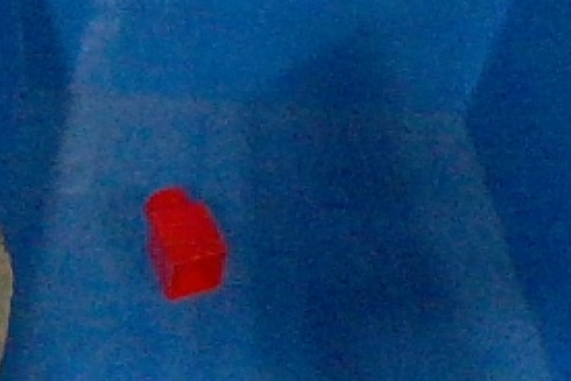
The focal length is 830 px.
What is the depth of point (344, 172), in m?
0.552
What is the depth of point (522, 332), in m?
0.470
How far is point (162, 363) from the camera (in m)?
0.423
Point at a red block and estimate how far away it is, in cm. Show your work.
Location: (187, 245)
Endpoints: (169, 188), (201, 295)
Size in the image = √((201 - 169)² + (295 - 188)²) = 112 px
True size ≈ 6.3 cm
Depth = focal length · true size / size in the image = 830 · 6.3 / 112 = 46.7 cm
